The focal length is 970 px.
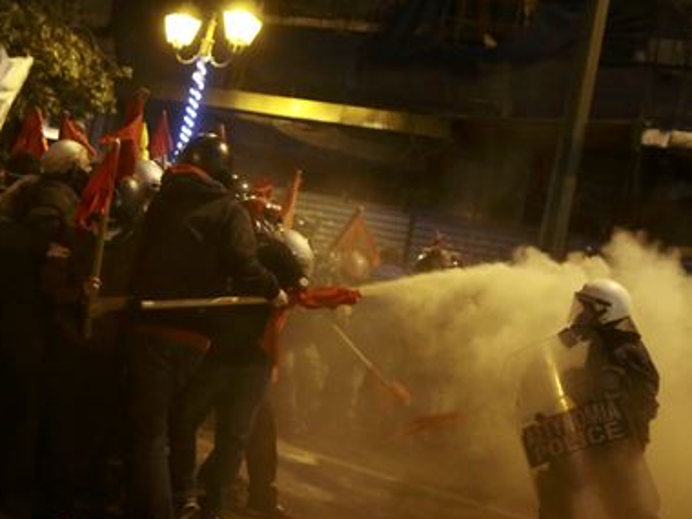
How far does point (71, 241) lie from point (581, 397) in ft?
9.61

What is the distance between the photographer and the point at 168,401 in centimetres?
457

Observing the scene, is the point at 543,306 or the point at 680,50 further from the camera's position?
the point at 680,50

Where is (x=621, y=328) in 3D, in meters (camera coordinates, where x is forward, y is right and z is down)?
(5.49, 1.55, 0.39)

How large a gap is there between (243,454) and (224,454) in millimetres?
134

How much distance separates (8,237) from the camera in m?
5.36

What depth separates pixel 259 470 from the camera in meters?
6.02

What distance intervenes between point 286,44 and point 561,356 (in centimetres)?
1381

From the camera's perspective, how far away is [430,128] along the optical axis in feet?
55.1

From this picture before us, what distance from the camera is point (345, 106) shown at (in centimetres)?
1739

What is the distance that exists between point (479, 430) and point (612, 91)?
8017 millimetres

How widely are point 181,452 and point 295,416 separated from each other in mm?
4245

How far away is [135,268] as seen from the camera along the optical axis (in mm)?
4859

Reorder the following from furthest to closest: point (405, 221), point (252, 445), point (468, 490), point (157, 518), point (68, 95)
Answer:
point (405, 221)
point (68, 95)
point (468, 490)
point (252, 445)
point (157, 518)

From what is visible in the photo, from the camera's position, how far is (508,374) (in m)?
9.07

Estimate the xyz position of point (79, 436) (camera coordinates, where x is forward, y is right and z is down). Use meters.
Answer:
(5.14, -1.42, 0.94)

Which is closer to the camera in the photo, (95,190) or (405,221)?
(95,190)

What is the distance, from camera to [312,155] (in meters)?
17.9

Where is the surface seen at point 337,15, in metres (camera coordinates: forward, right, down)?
(19.57, -0.17, -4.87)

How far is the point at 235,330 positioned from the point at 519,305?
12.4 ft

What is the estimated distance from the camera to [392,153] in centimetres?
1749

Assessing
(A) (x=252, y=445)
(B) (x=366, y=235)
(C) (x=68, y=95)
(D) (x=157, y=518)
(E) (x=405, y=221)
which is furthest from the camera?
(E) (x=405, y=221)

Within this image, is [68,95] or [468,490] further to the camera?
[68,95]
